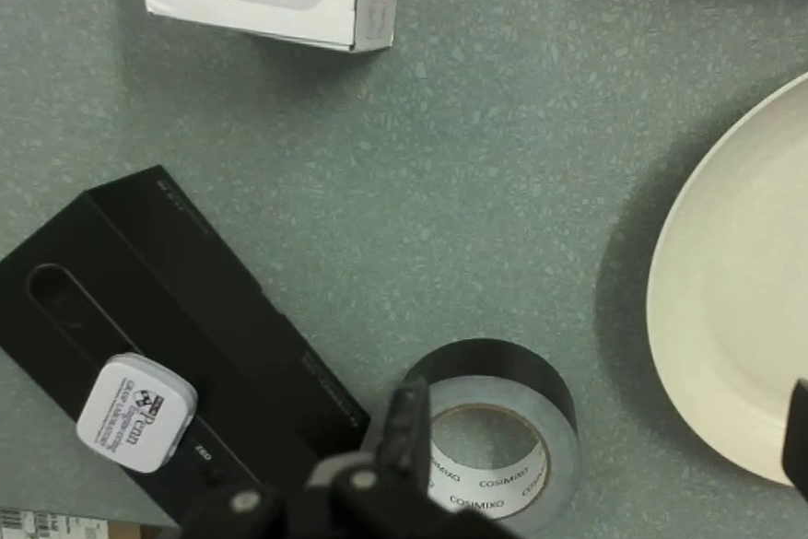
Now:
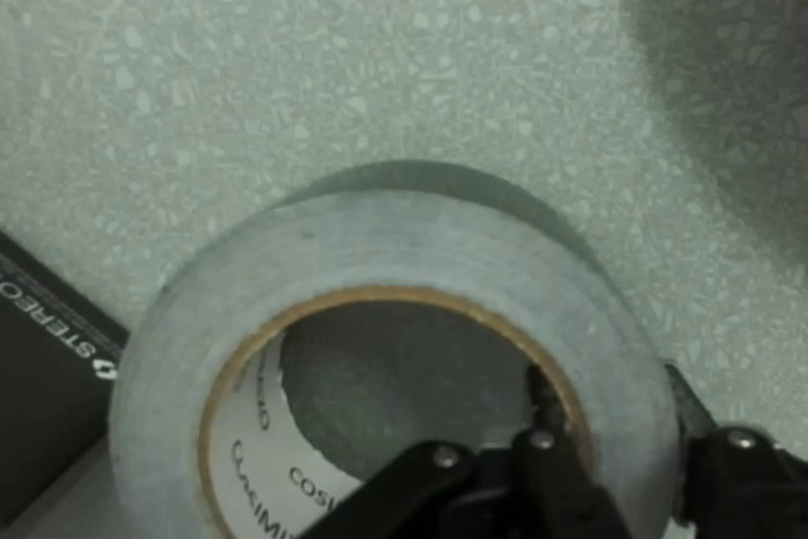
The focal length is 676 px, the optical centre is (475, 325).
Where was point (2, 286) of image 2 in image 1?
[321, 381]
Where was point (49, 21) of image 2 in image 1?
[364, 281]
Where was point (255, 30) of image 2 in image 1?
[447, 301]
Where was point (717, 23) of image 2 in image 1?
[629, 335]
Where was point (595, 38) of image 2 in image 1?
[581, 330]
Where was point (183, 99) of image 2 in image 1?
[409, 318]
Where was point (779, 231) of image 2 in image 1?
[643, 414]
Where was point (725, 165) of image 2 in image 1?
[624, 385]
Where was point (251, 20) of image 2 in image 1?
[446, 297]
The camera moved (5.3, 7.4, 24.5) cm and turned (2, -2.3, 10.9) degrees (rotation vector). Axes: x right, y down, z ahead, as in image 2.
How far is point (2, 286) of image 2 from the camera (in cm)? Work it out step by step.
In image 1: (321, 381)
Lens distortion: small
With the camera's turn undone = (321, 381) rotated by (-2, 2.3, -10.9) degrees = (364, 430)
Disparity in x = 364 - 2 = 362 px
Pixels from centre = 364 - 475 = -111 px
Depth = (focal length * move right - pixels from centre * move ahead) / disparity = (676 * 5.3 - (-111) * 24.5) / 362 = (3582.8 - (-2719.5)) / 362 = 6302.3 / 362 = 17.4 cm
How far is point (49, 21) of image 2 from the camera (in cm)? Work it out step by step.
In image 1: (364, 281)
Lens distortion: small
With the camera's turn undone = (364, 281) rotated by (-2, 2.3, -10.9) degrees = (388, 324)
Disparity in x = 388 - 49 = 339 px
Pixels from centre = 388 - 475 = -87 px
Depth = (focal length * move right - pixels from centre * move ahead) / disparity = (676 * 5.3 - (-87) * 24.5) / 339 = (3582.8 - (-2131.5)) / 339 = 5714.3 / 339 = 16.9 cm
